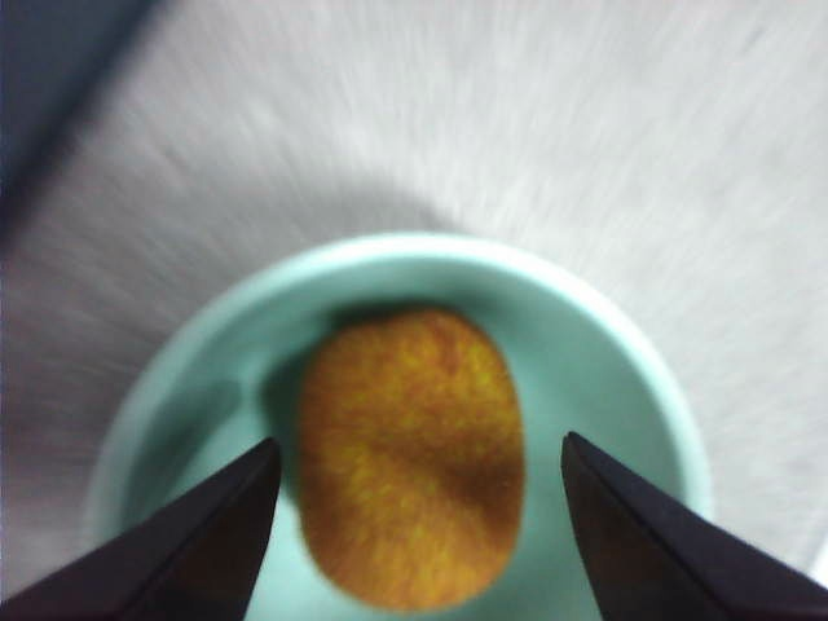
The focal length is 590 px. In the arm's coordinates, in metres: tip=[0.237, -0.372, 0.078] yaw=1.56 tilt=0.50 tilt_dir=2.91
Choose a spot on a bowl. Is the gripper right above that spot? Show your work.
Bowl: at (608, 349)
Going straight down, the gripper lands at: (425, 449)
Gap right in the image ≈ 0.040 m
Gap up in the image ≈ 0.021 m
Image right, in the arm's axes = (cos(yaw), sin(yaw)) = (cos(1.56), sin(1.56)) = (0.011, 1.000)
Image up, in the arm's axes = (-sin(yaw), cos(yaw)) = (-1.000, 0.011)
Move = gap right × image right + gap up × image up = 0.040 × (0.011, 1.000) + 0.021 × (-1.000, 0.011) = (-0.021, 0.040) m
Goal = tip + move = (0.237, -0.372) + (-0.021, 0.040) = (0.216, -0.332) m
Length of the move = √((-0.021)² + 0.040²) = 0.045 m
Lined up (within 0.02 m)? 0.045 ≥ 0.02, so no
